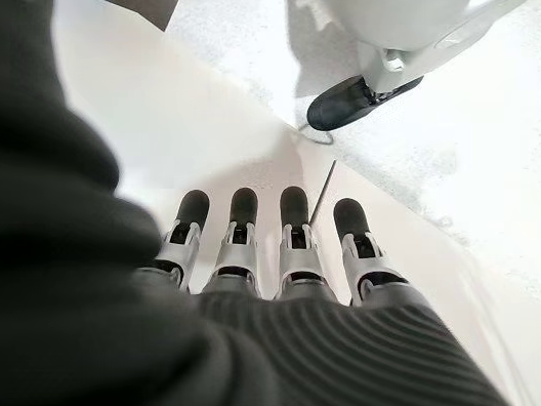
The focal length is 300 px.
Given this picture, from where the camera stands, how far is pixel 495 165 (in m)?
0.521

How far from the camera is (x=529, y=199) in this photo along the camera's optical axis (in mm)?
518

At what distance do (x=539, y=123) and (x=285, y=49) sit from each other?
1.329ft

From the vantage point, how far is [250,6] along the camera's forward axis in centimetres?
53.5

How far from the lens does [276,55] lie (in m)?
0.547

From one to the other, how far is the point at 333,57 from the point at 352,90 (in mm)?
79

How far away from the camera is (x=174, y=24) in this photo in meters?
0.575

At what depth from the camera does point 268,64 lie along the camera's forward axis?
555mm

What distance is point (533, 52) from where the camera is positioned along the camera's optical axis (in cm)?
46.3

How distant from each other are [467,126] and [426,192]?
0.118m

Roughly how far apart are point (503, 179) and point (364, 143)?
22.2cm

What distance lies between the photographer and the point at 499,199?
534 millimetres

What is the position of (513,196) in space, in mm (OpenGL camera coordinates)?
(389, 11, -526)

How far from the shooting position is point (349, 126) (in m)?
0.561

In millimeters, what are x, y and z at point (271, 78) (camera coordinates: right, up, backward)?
(0, 225, -559)

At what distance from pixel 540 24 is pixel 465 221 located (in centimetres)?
30.3

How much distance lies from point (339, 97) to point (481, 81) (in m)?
0.207

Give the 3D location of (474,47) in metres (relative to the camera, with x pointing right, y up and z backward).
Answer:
(0.298, 0.228, -0.478)
